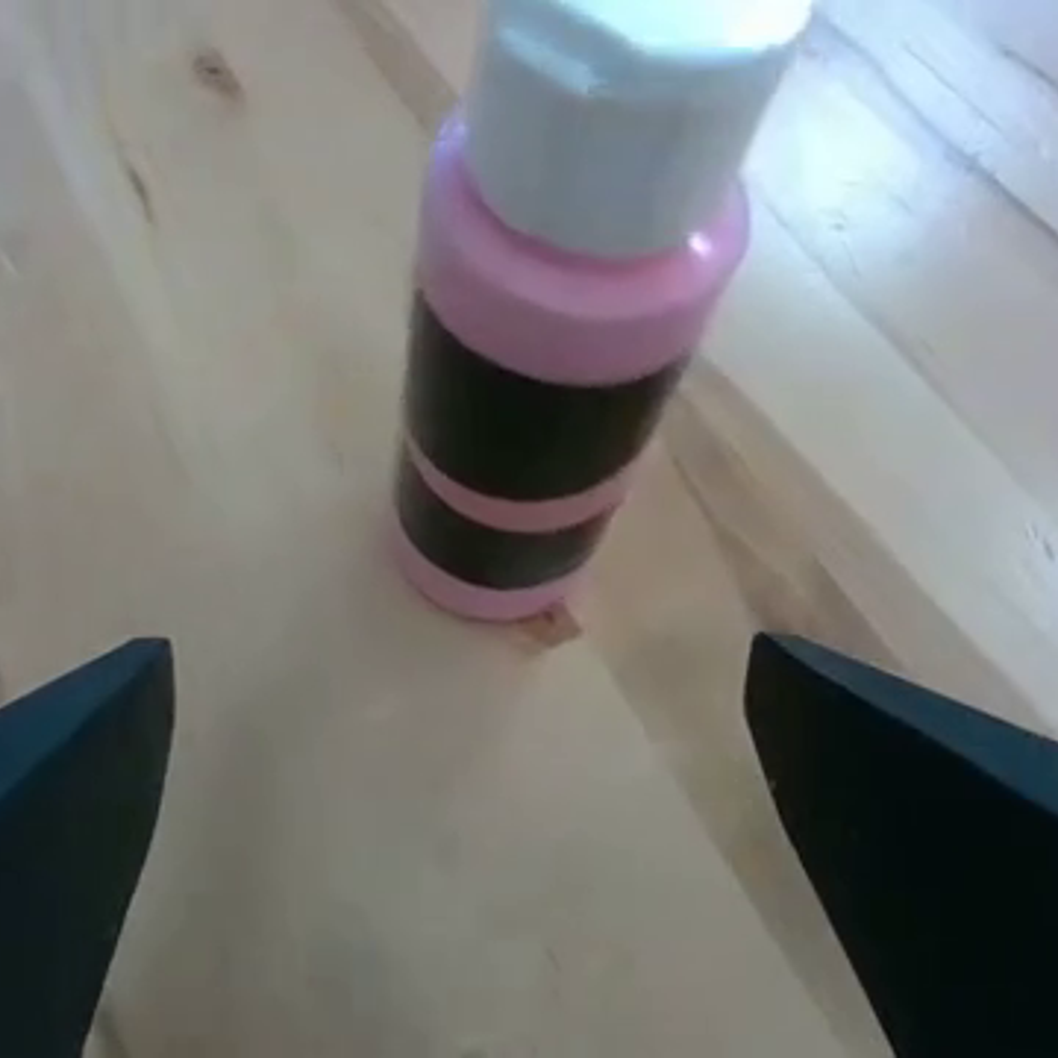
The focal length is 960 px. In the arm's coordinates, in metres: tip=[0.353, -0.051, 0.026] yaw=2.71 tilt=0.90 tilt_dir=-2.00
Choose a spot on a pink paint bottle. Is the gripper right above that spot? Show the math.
Pink paint bottle: at (577, 354)
Where the gripper would land: (465, 779)
Gap right in the image ~ 0.008 m
Gap up in the image ~ 0.023 m
Image right, in the arm's axes = (cos(yaw), sin(yaw)) = (cos(2.71), sin(2.71)) = (-0.908, 0.418)
Image up, in the arm's axes = (-sin(yaw), cos(yaw)) = (-0.418, -0.908)
Move = gap right * image right + gap up * image up = 0.008 * (-0.908, 0.418) + 0.023 * (-0.418, -0.908) = (-0.017, -0.018) m
Target = tip + move = (0.353, -0.051) + (-0.017, -0.018) = (0.336, -0.069) m
Length of the move = sqrt((-0.017)**2 + (-0.018)**2) = 0.025 m
Lined up (within 0.02 m)? 0.025 >= 0.02, so no
